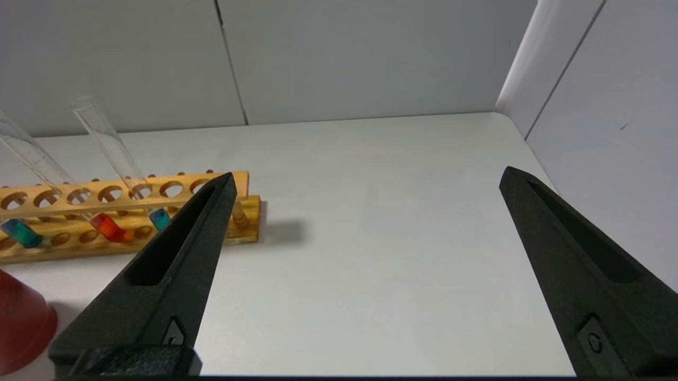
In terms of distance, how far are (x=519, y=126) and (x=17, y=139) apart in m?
0.595

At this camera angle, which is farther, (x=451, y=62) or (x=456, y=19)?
(x=451, y=62)

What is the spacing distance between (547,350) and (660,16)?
32.5 centimetres

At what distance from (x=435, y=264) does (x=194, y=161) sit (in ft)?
1.165

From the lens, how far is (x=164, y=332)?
7.5cm

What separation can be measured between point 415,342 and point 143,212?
0.344 metres

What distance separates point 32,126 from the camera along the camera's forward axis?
1.676 feet

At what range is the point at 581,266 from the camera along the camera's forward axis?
0.081 m

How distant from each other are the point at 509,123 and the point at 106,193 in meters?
0.559

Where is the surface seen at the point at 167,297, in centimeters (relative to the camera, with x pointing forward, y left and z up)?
(7.6, 3.9, -2.3)

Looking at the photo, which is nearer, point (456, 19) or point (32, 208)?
point (32, 208)

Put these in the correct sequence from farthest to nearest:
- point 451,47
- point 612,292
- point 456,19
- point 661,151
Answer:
point 451,47
point 456,19
point 661,151
point 612,292

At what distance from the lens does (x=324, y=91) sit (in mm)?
506

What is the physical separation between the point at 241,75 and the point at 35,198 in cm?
27.2

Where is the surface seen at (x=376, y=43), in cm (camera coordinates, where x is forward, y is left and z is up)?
(45.7, -4.7, 20.1)

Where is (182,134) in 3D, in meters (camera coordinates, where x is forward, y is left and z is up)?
(0.527, 0.244, 0.092)

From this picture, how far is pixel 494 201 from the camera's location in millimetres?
450

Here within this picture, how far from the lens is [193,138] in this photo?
0.520 metres

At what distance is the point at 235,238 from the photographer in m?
0.395

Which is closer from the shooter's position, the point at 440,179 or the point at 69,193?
the point at 69,193

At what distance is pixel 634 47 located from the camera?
1.097 ft

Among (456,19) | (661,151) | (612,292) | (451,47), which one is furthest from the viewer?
(451,47)

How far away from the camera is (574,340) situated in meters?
0.084
